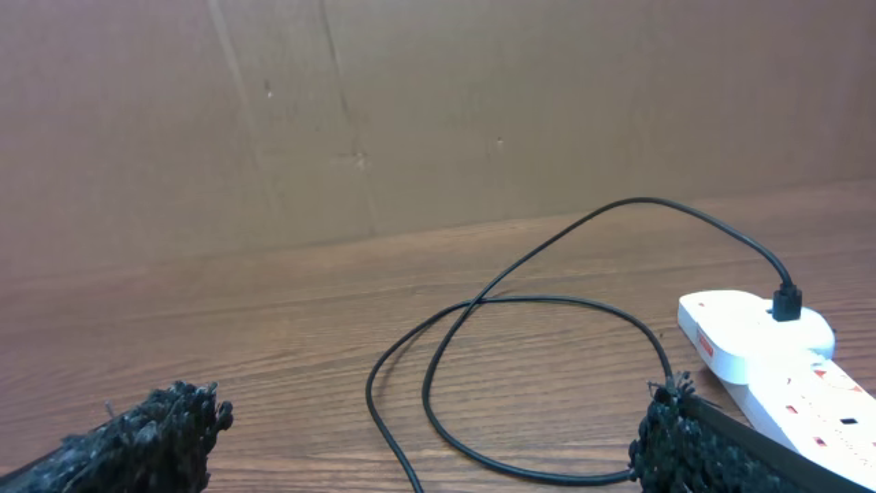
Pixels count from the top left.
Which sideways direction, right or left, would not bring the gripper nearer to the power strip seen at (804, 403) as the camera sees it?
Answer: left
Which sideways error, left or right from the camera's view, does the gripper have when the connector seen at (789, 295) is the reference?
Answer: left
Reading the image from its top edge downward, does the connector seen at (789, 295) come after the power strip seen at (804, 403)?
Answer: no
